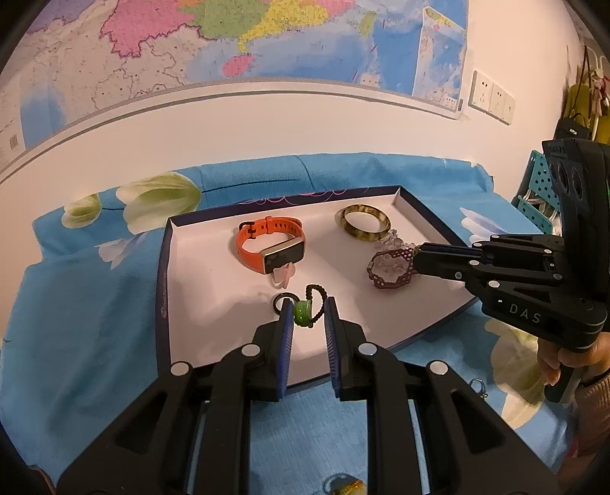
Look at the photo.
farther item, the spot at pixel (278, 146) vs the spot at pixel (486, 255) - the spot at pixel (278, 146)
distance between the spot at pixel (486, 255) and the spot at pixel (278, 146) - 278mm
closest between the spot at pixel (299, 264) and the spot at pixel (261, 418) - the spot at pixel (261, 418)
